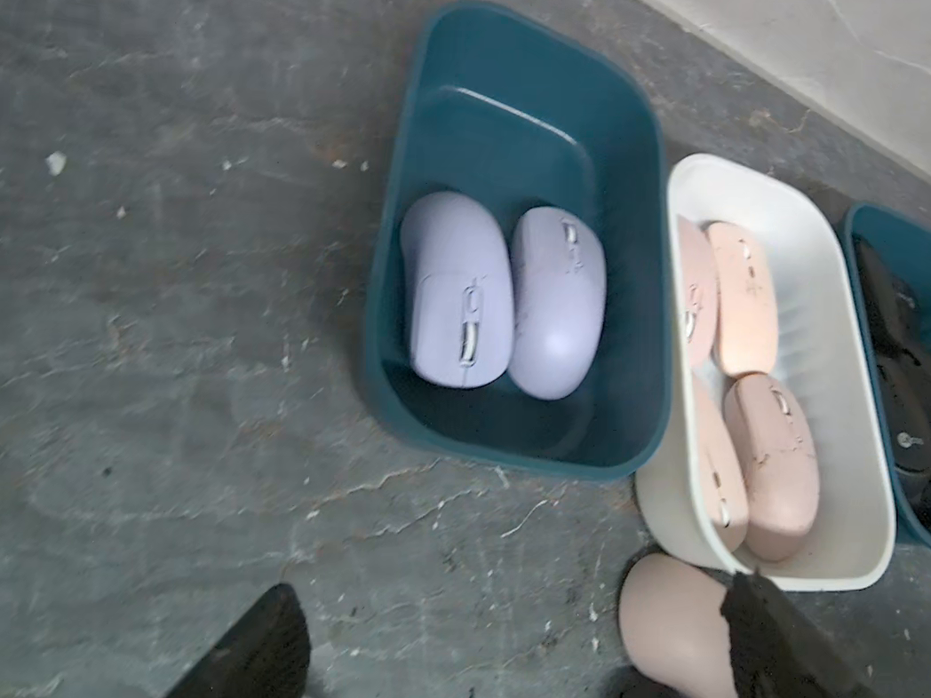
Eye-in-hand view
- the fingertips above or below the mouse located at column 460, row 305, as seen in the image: below
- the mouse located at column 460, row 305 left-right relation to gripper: left
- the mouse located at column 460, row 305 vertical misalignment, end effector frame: 61 mm down
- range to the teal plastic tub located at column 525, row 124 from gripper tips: 355 mm
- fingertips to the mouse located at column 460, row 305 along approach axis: 210 mm
